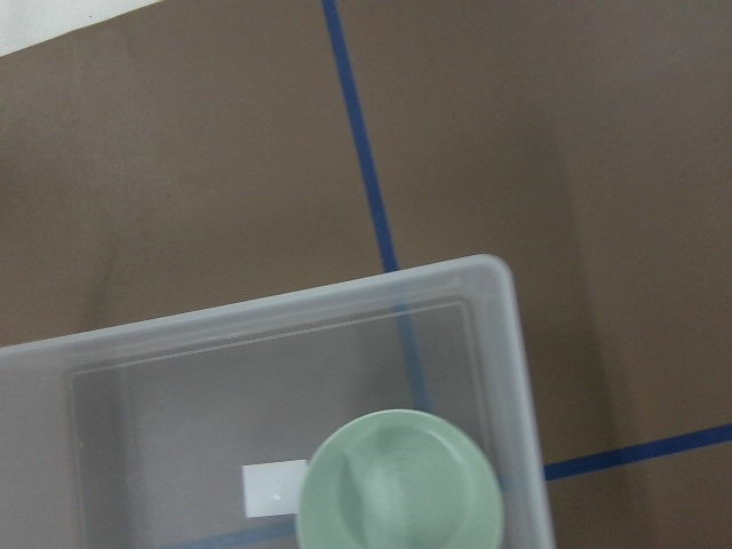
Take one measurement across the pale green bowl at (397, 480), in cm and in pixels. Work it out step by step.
True size ≈ 12.4 cm
Edges: (305, 479), (495, 479)
Apparent size = 495 − 305 = 190 px
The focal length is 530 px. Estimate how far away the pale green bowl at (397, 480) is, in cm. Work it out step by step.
Distance = focal length × true size ÷ apparent size = 530 × 12.4 ÷ 190 = 34.6 cm
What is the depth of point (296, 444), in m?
0.382
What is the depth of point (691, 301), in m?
0.376
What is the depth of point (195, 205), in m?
0.414
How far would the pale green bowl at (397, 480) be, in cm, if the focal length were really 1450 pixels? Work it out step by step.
Distance = focal length × true size ÷ apparent size = 1450 × 12.4 ÷ 190 = 94.6 cm
